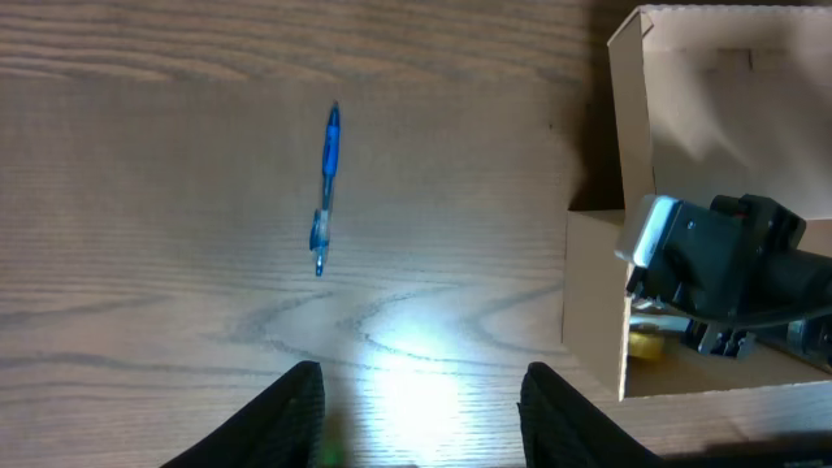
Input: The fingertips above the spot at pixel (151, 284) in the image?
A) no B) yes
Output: A
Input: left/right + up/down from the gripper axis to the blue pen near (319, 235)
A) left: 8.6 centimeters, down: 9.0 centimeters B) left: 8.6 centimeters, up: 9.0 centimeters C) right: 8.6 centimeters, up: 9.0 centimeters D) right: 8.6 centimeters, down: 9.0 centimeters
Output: A
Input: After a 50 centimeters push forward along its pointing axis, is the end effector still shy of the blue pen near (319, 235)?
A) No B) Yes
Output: A
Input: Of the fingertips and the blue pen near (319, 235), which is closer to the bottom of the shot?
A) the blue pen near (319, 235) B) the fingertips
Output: B
